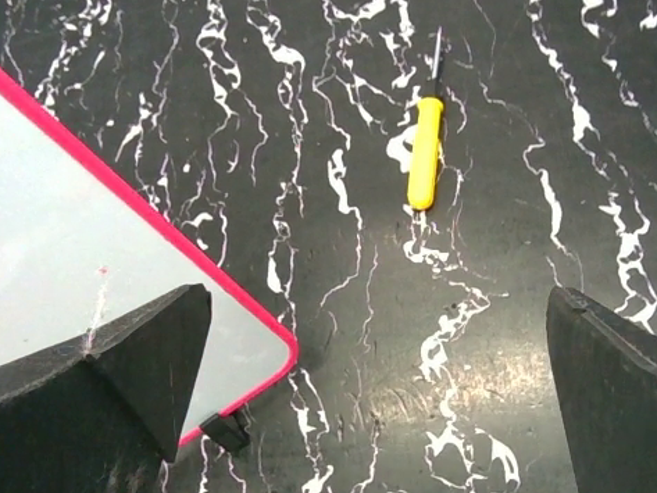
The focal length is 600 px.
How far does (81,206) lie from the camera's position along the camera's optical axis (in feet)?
0.838

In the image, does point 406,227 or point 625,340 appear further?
point 406,227

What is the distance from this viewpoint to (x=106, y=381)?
0.103m

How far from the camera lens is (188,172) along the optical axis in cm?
48.3

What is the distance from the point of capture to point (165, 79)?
0.523m

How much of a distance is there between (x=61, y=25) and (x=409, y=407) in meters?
0.472

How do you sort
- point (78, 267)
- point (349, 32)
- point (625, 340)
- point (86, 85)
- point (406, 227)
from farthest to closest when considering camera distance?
point (86, 85) > point (349, 32) > point (406, 227) > point (78, 267) > point (625, 340)

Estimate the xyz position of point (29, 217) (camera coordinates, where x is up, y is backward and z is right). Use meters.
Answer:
(0.012, -0.250, -0.116)

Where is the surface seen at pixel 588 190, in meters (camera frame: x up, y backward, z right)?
(0.037, -0.385, 0.174)

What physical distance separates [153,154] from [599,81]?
347mm

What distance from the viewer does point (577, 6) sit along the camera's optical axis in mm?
434

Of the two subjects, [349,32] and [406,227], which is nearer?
[406,227]

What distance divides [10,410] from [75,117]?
50.4 cm

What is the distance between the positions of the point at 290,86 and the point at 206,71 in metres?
0.080

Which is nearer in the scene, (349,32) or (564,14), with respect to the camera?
(564,14)

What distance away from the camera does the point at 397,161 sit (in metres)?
0.434

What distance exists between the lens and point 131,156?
1.657 ft

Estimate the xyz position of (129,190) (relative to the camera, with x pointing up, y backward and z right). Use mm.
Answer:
(23, -262, -82)

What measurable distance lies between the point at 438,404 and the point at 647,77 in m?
0.272

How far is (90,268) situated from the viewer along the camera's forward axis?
277 millimetres

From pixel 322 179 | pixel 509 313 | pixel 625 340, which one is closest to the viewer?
pixel 625 340

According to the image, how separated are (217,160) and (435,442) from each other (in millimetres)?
265

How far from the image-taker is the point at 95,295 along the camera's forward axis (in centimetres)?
28.7
